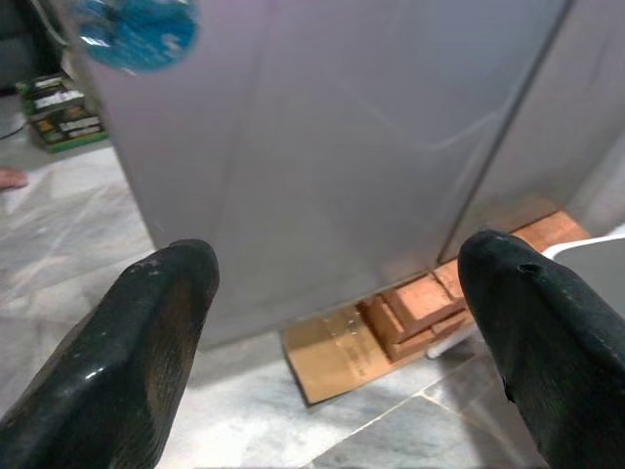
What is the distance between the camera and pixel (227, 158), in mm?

Depth: 353 millimeters.

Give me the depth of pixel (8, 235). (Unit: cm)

Roughly 106.4 centimeters from the viewpoint.

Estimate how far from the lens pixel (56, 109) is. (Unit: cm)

121.3 centimeters from the camera.

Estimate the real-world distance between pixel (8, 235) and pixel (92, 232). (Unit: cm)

About 22.3 centimeters.

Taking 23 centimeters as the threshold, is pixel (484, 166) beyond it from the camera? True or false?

true

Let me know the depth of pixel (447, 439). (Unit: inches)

Its depth is about 30.2 inches.

